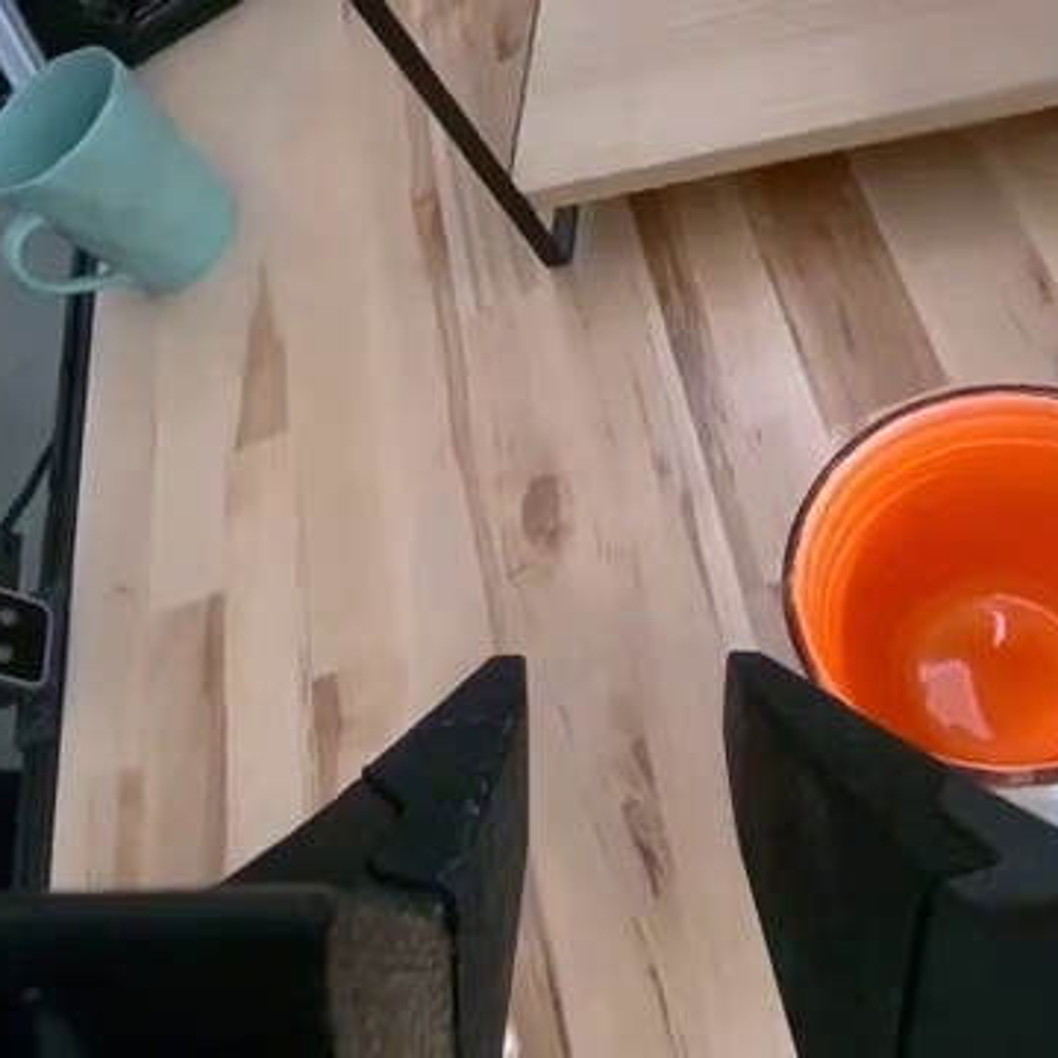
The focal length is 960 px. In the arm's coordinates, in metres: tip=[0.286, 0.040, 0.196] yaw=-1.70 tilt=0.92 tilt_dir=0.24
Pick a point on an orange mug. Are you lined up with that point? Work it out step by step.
Orange mug: pixel (1009, 589)
Where the gripper would land, going straight down: (885, 890)
Error right in the image ≈ 0.050 m
Error up in the image ≈ 0.076 m
Image right, in the arm's axes = (cos(yaw), sin(yaw)) = (cos(-1.70), sin(-1.70)) = (-0.129, -0.992)
Image up, in the arm's axes = (-sin(yaw), cos(yaw)) = (0.992, -0.129)
Move = error right × image right + error up × image up = 0.050 × (-0.129, -0.992) + 0.076 × (0.992, -0.129) = (0.069, -0.059) m
New position = tip + move = (0.286, 0.040) + (0.069, -0.059) = (0.355, -0.019) m
Distance to move = √(0.069² + (-0.059)²) = 0.091 m
Lined up (within 0.02 m)? 0.091 ≥ 0.02, so no
